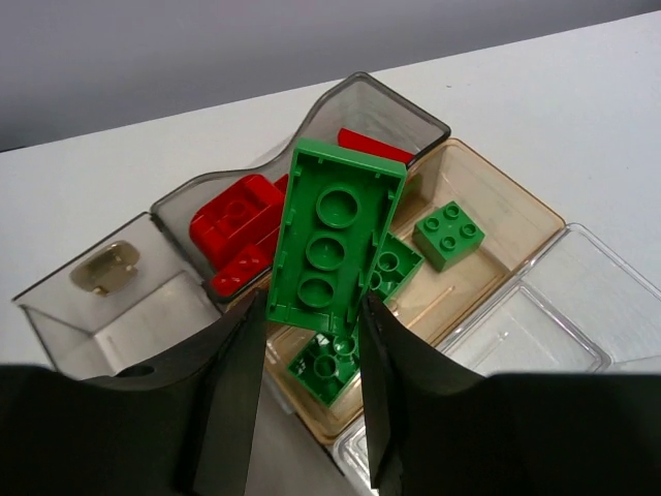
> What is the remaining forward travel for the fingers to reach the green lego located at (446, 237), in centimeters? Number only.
8.4
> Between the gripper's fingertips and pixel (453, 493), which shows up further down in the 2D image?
pixel (453, 493)
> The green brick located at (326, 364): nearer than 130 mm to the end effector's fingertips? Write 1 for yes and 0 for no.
1
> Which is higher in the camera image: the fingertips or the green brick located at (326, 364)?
the fingertips
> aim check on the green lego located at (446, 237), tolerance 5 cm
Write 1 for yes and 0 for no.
0
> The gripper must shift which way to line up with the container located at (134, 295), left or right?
left
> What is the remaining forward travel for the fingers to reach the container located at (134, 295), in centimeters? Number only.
6.2
